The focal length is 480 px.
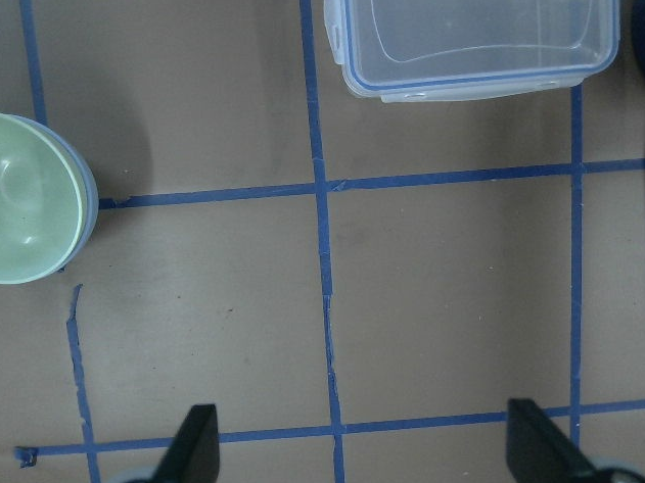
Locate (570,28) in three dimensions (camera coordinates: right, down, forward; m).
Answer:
(0.182, -0.157, 0.346)

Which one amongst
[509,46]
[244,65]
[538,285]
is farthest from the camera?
[538,285]

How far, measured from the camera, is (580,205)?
1.454ft

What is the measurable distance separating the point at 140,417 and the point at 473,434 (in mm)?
332

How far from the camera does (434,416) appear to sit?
1.550ft

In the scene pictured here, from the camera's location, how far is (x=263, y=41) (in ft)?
1.374

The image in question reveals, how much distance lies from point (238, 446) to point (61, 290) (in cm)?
22.9

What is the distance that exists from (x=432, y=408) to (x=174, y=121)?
36.9 centimetres

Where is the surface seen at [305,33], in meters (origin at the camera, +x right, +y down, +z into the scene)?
(-0.015, -0.184, 0.418)

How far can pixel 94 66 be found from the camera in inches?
16.54

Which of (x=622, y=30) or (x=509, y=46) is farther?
(x=622, y=30)

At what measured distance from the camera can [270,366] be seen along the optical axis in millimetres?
463

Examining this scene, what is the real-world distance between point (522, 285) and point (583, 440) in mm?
179

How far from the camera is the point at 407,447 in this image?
0.477m

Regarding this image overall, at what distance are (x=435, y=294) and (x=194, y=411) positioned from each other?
344 mm

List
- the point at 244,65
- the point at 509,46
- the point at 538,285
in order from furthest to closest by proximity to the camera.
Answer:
1. the point at 538,285
2. the point at 244,65
3. the point at 509,46

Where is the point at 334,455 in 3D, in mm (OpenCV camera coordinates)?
(12, 216, 478)

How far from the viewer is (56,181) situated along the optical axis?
0.421m

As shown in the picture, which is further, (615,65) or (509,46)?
(615,65)

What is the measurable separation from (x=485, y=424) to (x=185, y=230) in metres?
0.350

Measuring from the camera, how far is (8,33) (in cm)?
41.5

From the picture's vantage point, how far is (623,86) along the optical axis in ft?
1.407

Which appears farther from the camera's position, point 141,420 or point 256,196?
point 141,420
